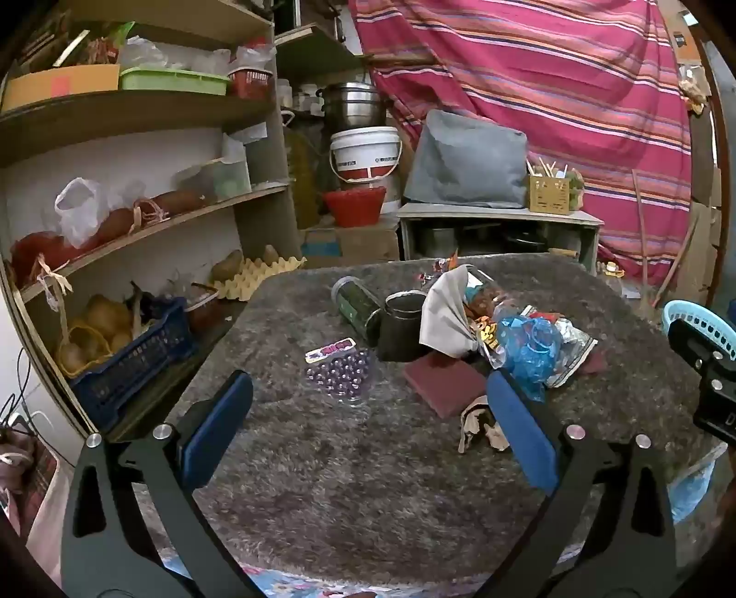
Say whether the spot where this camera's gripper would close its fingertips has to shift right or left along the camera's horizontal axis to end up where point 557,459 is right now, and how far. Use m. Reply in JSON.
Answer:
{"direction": "right", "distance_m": 0.053}

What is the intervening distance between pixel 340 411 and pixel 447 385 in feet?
0.376

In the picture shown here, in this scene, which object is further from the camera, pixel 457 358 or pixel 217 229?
pixel 217 229

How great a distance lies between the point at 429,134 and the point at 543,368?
3.257 ft

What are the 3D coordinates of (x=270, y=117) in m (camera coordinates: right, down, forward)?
(-0.326, -0.588, 0.777)

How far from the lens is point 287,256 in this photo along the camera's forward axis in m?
0.984

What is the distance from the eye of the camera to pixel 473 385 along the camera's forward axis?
0.268 metres

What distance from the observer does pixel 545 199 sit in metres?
0.804

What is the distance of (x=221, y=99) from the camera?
1.784ft

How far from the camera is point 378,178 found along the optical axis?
3.539 ft

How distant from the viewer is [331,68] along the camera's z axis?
1050 mm

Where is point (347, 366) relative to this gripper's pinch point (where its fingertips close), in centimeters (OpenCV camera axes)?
(-2.4, 5.2, 19.9)

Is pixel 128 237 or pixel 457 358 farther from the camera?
pixel 128 237

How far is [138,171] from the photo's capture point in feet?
1.757

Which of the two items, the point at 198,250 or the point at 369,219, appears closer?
the point at 198,250

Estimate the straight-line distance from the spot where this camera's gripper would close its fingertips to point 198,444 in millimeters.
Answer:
84

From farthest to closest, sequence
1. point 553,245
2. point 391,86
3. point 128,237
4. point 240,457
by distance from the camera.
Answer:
point 391,86 > point 553,245 > point 128,237 > point 240,457

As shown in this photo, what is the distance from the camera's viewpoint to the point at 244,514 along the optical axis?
167mm

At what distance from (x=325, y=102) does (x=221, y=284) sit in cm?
84.6

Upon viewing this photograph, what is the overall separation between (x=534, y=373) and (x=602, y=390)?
0.454 ft

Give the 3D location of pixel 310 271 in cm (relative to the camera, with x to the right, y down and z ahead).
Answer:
(-12.9, -5.0, 63.0)

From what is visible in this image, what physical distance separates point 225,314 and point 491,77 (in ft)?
4.607

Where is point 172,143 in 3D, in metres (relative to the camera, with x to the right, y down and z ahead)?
(-0.602, -0.461, 0.629)

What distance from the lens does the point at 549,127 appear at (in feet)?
3.053

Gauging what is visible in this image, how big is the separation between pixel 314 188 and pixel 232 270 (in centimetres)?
49.3

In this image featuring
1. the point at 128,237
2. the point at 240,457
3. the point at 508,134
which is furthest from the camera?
the point at 508,134

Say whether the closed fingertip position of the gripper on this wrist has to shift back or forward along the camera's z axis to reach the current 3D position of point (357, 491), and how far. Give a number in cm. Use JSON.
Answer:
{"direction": "forward", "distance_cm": 6.0}
